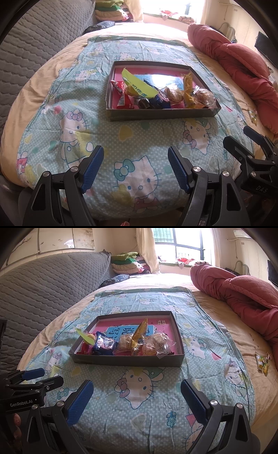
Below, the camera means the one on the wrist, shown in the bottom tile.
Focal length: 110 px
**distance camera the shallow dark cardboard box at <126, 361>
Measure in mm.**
238 mm.

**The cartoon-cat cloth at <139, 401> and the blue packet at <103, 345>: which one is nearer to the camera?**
The cartoon-cat cloth.

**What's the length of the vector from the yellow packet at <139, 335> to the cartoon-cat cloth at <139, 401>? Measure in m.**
0.145 m.

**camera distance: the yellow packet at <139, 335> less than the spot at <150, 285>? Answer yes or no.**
Yes.

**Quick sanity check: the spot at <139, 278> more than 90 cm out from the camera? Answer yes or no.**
Yes.

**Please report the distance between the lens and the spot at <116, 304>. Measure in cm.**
55.4 cm.

